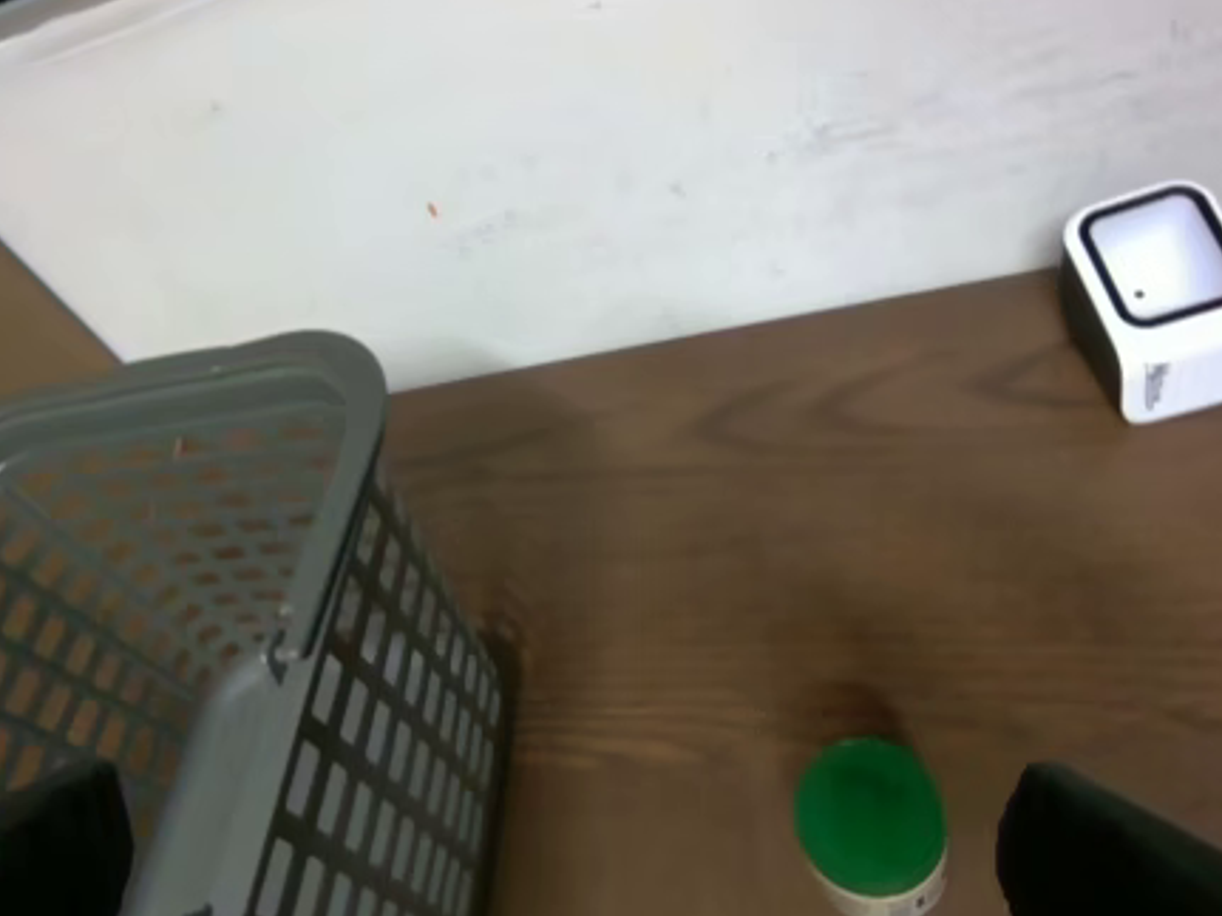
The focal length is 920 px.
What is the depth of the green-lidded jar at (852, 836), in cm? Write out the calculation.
Real size ≈ 6.3 cm
Endpoints: (803, 846), (942, 818)
Apparent size = √((942 - 803)² + (846 - 818)²) = 142 px
Distance = focal length · real size / apparent size = 920 · 6.3 / 142 = 40.8 cm
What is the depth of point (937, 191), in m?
0.619
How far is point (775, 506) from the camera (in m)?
0.619
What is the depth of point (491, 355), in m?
0.784
